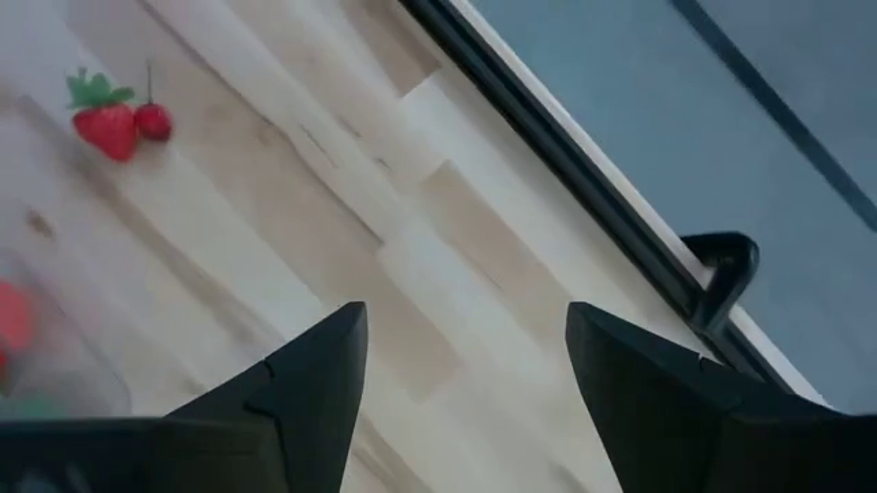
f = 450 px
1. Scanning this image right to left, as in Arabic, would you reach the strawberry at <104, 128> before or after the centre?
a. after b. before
a. after
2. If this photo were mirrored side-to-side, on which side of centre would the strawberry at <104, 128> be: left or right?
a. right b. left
a. right
